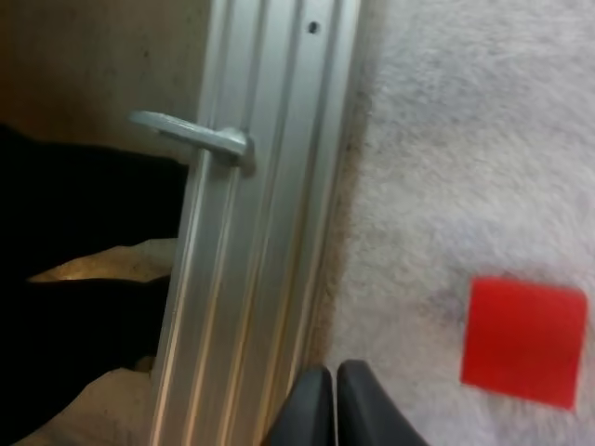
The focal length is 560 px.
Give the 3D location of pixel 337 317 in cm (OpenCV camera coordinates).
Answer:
(1.4, 4.0, 27.1)

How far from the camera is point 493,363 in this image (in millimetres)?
205

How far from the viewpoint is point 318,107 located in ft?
0.86

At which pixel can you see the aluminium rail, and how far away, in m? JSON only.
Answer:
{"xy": [261, 233], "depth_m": 0.272}

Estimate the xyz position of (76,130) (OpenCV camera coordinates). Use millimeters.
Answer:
(-499, -221, 1227)

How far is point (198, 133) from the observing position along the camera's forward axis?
27.0 centimetres

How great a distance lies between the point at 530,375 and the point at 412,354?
2.52 inches

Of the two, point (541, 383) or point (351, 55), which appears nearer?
point (541, 383)

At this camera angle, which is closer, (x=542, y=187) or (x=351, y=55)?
(x=542, y=187)

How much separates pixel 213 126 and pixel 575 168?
165mm

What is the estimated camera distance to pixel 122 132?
1.18m

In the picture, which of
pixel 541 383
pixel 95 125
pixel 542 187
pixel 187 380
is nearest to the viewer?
pixel 541 383

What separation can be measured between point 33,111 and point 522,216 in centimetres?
128.6

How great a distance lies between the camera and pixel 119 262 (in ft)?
3.47

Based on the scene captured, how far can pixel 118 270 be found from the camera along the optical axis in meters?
1.06

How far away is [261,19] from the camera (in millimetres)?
273

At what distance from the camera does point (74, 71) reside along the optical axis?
1232mm

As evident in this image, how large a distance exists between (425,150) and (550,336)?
98 mm
